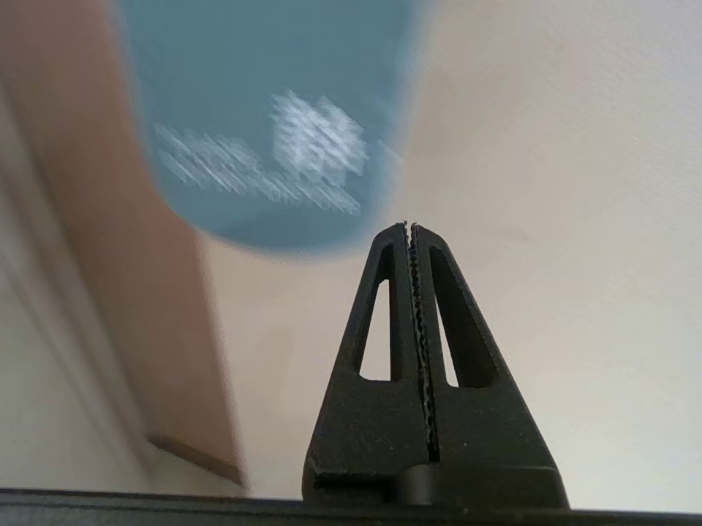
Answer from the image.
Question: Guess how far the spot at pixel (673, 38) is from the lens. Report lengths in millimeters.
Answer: Approx. 156 mm.

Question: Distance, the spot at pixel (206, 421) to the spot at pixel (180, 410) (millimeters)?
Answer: Approx. 51 mm.

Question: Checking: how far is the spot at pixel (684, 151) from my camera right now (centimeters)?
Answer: Approx. 18.0 cm.

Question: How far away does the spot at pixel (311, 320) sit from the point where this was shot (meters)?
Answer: Approx. 0.298 m.

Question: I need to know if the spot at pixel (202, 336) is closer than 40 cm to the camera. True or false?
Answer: False.

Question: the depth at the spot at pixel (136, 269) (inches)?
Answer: Approx. 24.2 in.

